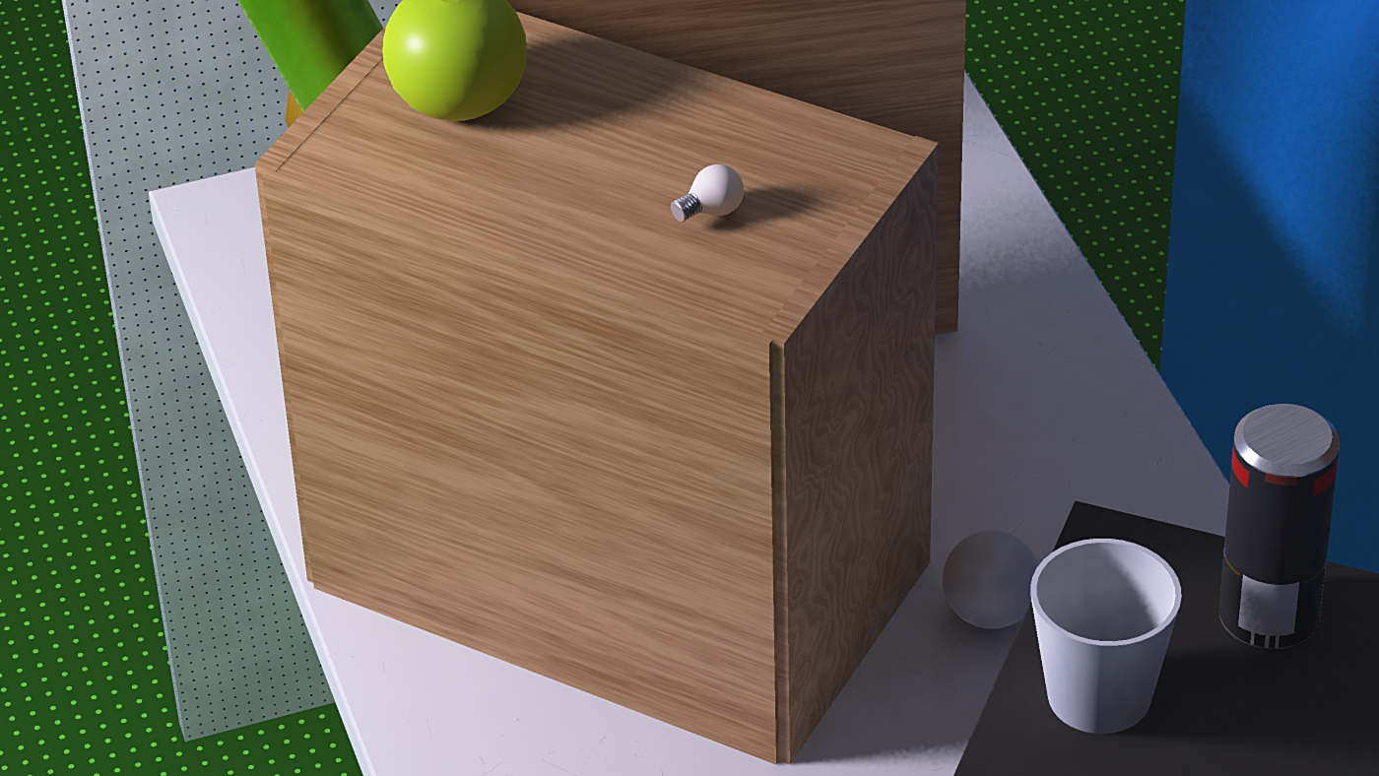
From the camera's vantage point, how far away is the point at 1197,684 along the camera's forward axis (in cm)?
212.8

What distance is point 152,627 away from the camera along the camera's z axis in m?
3.39

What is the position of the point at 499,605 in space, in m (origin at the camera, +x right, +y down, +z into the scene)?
(-0.108, 0.123, 2.322)

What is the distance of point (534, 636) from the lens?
2325 millimetres

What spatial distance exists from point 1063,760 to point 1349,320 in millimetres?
730

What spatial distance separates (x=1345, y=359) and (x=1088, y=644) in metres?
0.77

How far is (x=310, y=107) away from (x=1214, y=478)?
0.60 meters

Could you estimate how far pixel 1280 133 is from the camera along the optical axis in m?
2.77

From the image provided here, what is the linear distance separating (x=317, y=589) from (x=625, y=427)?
310mm

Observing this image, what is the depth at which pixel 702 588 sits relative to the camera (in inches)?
87.52

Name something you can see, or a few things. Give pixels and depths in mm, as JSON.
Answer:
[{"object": "bulb", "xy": [710, 193], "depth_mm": 2131}, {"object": "can", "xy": [1278, 525], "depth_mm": 2078}]

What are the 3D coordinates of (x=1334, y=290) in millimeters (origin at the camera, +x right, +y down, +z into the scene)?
(434, -66, 2749)

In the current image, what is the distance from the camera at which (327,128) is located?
221.1 centimetres

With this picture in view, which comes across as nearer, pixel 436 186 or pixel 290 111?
pixel 436 186

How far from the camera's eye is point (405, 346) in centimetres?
221.8

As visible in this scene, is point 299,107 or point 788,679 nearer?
point 788,679

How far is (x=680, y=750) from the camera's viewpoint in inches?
90.49

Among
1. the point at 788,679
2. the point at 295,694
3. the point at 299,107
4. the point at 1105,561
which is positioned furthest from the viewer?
the point at 295,694
